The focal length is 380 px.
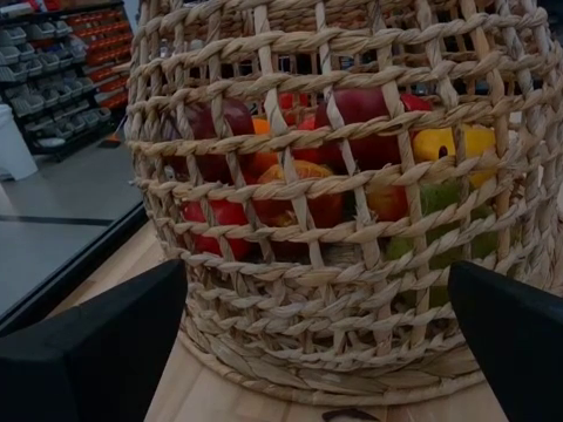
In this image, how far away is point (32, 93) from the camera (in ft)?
12.465

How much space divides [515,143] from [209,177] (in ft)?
0.517

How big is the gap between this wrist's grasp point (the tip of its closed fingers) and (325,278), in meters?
0.081

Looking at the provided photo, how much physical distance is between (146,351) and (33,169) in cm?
443.9

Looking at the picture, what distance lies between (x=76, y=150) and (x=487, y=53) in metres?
4.800

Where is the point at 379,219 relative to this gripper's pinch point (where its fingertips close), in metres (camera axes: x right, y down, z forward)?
(0.036, -0.016, 0.078)

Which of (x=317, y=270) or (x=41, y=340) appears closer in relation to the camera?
(x=41, y=340)

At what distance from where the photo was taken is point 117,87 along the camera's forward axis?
4.915 metres

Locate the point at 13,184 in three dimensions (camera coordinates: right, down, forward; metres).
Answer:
(-2.615, -0.257, 3.745)

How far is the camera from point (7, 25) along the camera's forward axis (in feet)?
11.750

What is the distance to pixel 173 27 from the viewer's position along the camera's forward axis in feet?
0.664

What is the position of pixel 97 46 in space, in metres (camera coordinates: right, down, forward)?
(-2.233, -2.007, 4.666)

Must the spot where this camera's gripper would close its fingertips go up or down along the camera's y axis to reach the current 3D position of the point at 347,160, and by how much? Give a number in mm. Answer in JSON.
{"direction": "up", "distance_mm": 43}

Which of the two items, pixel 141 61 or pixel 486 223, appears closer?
pixel 486 223

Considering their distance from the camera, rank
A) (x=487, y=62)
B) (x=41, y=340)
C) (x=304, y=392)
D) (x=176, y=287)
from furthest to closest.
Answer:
1. (x=304, y=392)
2. (x=487, y=62)
3. (x=176, y=287)
4. (x=41, y=340)

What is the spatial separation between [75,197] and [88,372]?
3563mm

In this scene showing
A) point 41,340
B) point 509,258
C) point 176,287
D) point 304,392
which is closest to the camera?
point 41,340

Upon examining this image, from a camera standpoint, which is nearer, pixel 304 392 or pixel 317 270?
pixel 317 270

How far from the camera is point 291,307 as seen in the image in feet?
0.668

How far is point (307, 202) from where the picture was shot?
183 millimetres

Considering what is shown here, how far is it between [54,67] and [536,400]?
4775mm

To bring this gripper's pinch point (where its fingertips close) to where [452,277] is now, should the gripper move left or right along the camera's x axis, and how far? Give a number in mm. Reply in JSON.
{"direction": "right", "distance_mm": 36}

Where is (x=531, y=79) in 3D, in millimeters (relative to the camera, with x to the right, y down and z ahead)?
(132, -69, 195)

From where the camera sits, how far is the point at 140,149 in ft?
0.736

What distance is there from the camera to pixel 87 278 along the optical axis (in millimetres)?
410

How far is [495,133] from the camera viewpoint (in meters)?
0.178

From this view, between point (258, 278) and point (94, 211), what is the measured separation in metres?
3.047
